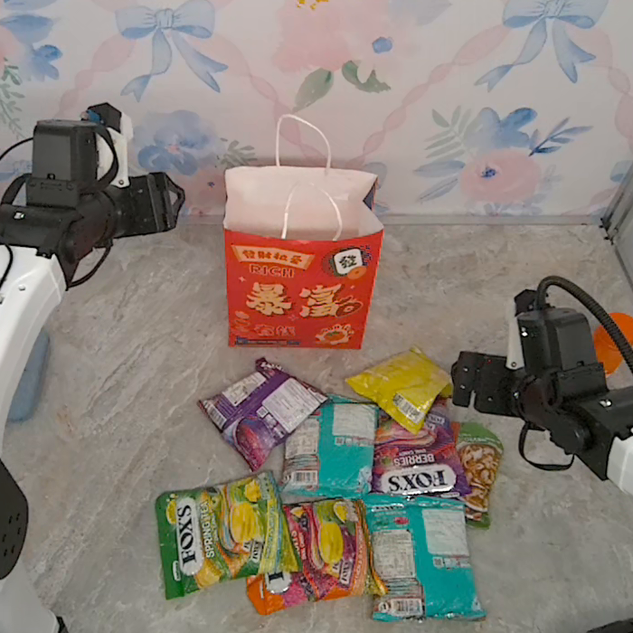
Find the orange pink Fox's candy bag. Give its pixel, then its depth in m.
(327, 538), 0.840 m
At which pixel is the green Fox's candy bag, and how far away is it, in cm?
(213, 534), 84.3 cm
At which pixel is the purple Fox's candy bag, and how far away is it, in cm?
(430, 459), 90.0 cm
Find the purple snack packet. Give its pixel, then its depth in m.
(251, 413), 0.945 m
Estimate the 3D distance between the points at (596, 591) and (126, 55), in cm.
96.8
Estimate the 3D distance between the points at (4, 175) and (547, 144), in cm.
94.4
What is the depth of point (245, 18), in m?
0.980
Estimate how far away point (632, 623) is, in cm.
67.7
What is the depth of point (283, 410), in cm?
94.6
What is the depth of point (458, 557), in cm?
83.6
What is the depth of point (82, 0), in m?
0.955
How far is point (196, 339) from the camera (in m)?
1.071
